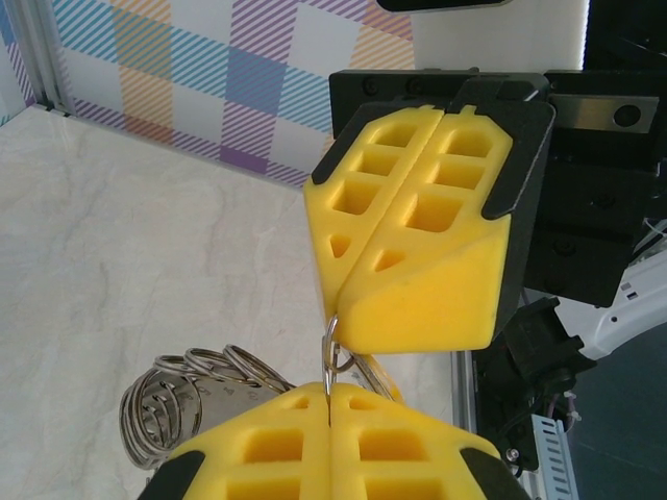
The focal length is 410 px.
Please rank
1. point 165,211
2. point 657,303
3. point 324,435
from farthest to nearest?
1. point 165,211
2. point 657,303
3. point 324,435

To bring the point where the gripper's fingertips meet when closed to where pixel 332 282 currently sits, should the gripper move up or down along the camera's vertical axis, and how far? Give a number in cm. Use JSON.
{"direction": "up", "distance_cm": 2.9}

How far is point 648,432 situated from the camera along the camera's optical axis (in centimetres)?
54.1

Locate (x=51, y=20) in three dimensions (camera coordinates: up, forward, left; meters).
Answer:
(0.347, 0.609, 0.415)

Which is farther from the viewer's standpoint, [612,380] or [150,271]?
[612,380]

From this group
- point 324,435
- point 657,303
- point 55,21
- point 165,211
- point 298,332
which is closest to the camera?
point 324,435

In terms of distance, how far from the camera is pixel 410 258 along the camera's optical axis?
79 mm

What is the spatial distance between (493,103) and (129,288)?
0.479 metres

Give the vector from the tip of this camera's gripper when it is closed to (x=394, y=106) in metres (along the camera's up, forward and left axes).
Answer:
(0.076, 0.021, -0.018)

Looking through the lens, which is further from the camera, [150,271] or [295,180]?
[295,180]

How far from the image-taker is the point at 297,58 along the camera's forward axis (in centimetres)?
59.3

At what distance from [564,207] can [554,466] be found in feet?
1.588

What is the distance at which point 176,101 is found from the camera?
67.7 centimetres

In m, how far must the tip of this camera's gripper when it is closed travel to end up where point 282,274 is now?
0.469

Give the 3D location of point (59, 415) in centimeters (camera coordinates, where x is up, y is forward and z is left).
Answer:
(-15.5, 38.3, 25.3)

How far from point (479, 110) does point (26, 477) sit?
44.7 centimetres

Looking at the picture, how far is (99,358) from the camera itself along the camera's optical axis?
0.425 m

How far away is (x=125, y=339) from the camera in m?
0.445

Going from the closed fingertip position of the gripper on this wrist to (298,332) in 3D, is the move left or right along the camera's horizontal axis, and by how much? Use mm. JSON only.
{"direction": "left", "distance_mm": 37}

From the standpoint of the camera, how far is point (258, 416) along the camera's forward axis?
0.245 ft

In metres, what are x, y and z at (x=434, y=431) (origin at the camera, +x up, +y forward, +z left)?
(-0.030, 0.068, -0.018)

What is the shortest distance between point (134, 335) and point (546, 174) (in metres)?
0.446

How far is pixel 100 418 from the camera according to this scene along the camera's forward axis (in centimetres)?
39.0

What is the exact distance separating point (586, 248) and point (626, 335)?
0.342 metres

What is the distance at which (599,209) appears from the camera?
0.392 ft

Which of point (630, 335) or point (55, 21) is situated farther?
point (55, 21)

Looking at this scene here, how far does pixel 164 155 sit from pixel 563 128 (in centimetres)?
63.2
